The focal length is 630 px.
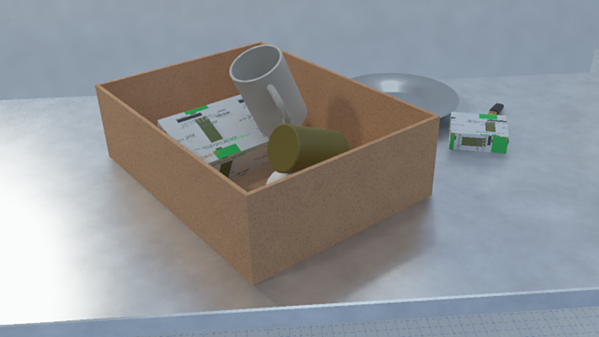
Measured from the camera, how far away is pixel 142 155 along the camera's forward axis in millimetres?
859

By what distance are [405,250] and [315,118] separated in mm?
333

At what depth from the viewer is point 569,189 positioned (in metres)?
0.871

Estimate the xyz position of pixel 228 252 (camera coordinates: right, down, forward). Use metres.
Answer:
(-0.084, 0.099, 0.732)

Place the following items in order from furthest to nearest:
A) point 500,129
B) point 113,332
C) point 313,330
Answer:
1. point 313,330
2. point 500,129
3. point 113,332

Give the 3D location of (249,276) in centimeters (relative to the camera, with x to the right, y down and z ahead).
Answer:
(-5.7, 12.3, 70.7)

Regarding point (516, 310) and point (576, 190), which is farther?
point (576, 190)

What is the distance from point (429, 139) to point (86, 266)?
1.494 ft

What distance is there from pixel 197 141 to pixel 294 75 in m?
0.246

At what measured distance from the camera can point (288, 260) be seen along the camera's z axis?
729 millimetres

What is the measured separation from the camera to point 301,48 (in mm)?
1516

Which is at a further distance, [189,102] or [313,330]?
[313,330]

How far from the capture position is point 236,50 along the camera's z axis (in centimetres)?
105.0

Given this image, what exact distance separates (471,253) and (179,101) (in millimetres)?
527

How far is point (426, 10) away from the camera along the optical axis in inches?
58.76

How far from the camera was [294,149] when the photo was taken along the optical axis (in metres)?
0.727

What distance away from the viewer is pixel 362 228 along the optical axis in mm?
794

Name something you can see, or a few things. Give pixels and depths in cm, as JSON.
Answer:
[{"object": "cylinder", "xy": [303, 147], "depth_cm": 72.5}, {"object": "box", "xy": [479, 133], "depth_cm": 96.1}, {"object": "mug", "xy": [267, 88], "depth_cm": 80.1}]
